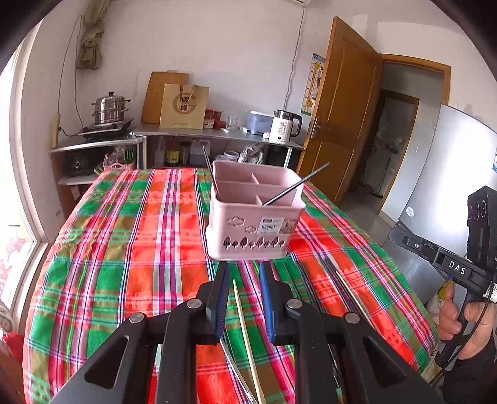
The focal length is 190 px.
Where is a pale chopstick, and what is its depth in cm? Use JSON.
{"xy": [247, 344], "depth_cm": 19.9}
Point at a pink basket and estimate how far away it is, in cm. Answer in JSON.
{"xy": [244, 229], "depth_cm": 29.3}
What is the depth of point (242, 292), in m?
0.268
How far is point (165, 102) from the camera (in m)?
1.003
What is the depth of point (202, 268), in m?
0.288
